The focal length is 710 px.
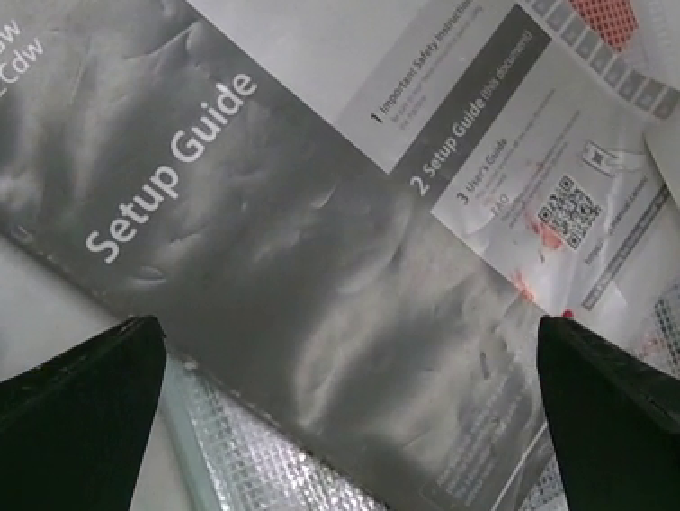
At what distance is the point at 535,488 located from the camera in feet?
0.838

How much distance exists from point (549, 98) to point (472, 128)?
0.034m

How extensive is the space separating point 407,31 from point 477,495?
6.40 inches

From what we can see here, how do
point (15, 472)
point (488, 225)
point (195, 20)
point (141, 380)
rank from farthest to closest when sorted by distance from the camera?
point (488, 225), point (195, 20), point (141, 380), point (15, 472)

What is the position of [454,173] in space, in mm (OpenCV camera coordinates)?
(39, -28, 238)

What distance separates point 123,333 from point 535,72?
0.590ft

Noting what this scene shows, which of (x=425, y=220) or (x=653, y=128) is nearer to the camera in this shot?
(x=425, y=220)

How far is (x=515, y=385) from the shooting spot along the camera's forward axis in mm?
256

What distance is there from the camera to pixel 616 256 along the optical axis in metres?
0.252

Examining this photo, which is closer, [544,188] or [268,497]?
[268,497]

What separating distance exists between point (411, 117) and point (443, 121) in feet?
0.039

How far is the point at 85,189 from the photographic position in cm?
21.1

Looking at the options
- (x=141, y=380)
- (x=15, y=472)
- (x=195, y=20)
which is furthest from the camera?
(x=195, y=20)

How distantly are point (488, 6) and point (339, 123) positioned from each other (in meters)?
0.071

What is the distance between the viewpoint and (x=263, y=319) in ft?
0.721

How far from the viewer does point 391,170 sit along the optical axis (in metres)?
0.231

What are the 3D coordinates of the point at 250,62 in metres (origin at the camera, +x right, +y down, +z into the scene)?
(-0.027, -0.060, 0.220)

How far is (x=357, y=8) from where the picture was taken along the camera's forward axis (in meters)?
0.229

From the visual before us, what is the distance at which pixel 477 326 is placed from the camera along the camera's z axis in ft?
0.821

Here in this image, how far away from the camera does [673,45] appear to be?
0.964 feet

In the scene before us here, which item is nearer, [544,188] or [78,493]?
[78,493]

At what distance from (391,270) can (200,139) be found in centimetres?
7.5

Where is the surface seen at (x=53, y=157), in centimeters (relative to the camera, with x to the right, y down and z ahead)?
(-8.3, -2.9, 20.8)
